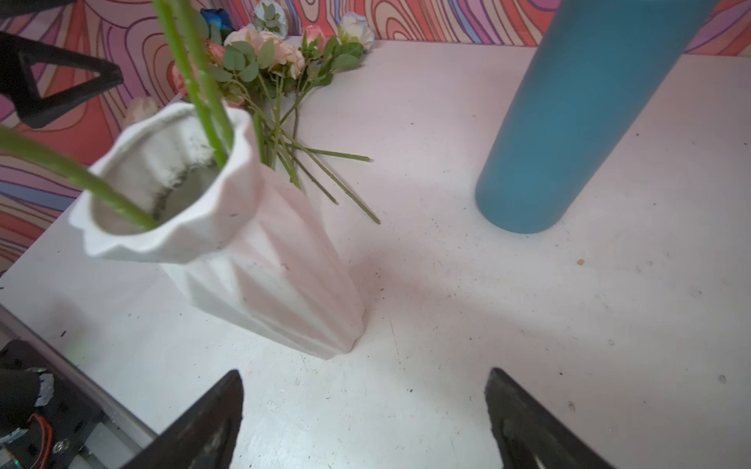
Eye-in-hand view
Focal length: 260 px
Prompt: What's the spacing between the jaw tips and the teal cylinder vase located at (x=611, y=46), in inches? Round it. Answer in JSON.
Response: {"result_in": 9}

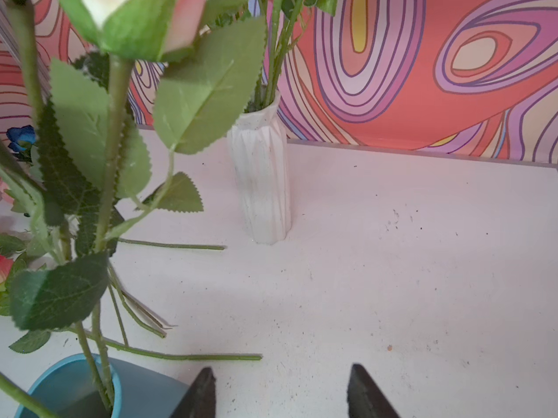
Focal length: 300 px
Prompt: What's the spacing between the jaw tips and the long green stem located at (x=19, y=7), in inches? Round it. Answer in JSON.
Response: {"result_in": 6}

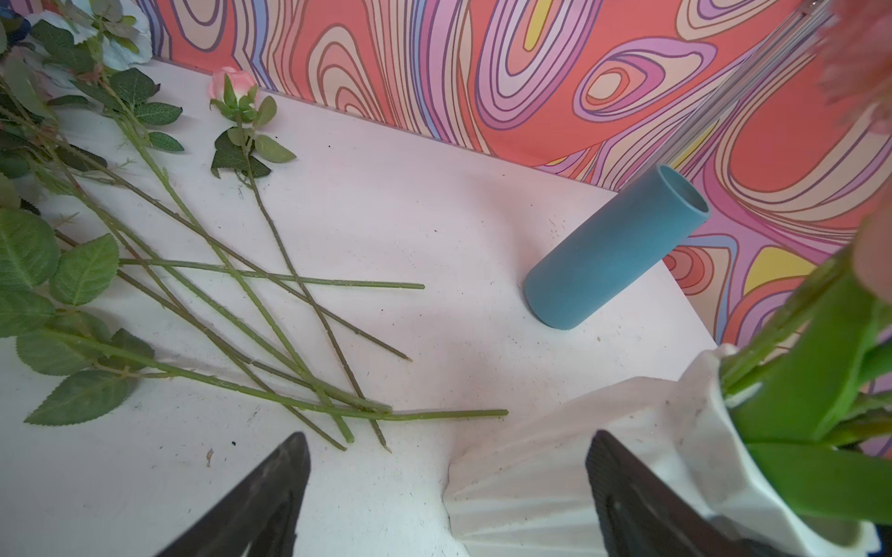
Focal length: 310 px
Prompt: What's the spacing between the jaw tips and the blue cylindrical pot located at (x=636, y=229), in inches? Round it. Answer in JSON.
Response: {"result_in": 12}

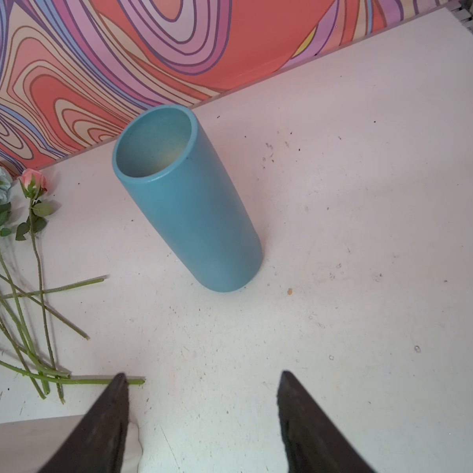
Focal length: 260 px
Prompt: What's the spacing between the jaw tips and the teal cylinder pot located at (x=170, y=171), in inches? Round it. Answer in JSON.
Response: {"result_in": 5}

